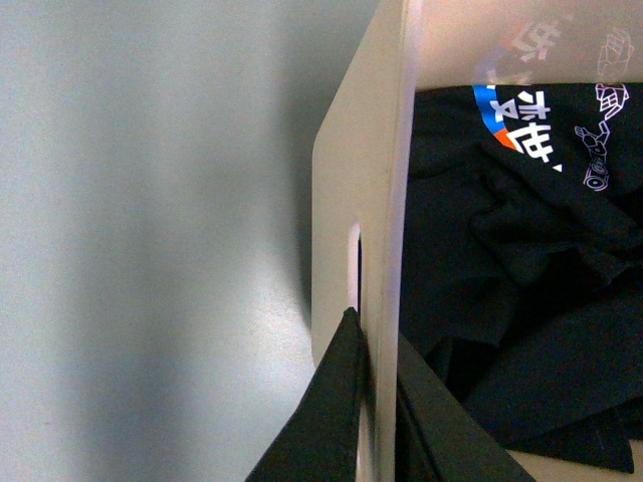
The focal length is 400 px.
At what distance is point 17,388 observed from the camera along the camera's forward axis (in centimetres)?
32.4

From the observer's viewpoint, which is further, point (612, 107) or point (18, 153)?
point (18, 153)

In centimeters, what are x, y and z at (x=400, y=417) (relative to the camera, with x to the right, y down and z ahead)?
(1.4, 3.0, 7.0)

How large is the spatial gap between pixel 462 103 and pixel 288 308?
0.21 meters

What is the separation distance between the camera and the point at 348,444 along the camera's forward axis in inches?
2.37

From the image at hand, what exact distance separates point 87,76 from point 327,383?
345 mm

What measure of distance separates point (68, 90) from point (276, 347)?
0.27 metres

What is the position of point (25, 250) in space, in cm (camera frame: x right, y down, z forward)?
(-23.7, 0.3, 31.8)

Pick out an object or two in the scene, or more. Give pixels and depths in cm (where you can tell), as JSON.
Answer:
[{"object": "hamper", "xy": [342, 201]}, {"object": "black T-shirt", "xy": [522, 302], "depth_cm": 28.3}]

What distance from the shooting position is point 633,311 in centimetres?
27.2

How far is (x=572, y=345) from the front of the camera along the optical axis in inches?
10.88

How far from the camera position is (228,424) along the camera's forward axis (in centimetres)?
34.4

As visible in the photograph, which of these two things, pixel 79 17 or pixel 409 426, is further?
pixel 79 17

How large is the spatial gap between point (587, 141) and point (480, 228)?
9.6 cm

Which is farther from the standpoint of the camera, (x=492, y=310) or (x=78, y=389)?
(x=78, y=389)

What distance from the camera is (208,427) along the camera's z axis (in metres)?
0.34

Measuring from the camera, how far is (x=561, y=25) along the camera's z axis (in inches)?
8.16

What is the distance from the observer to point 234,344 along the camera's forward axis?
0.34 meters
